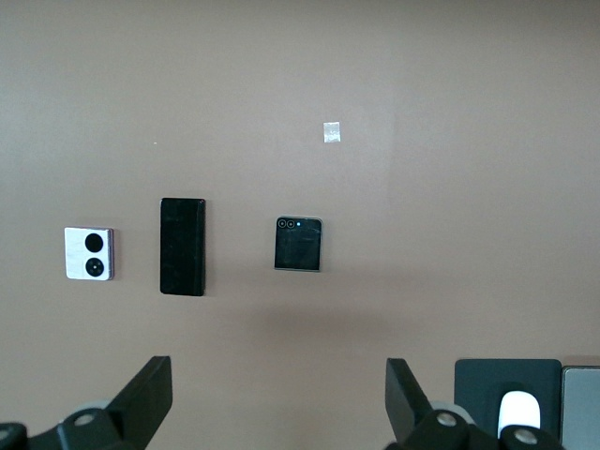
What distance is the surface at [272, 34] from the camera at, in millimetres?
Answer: 540
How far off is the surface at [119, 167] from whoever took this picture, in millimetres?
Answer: 581
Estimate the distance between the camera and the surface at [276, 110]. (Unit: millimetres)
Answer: 553
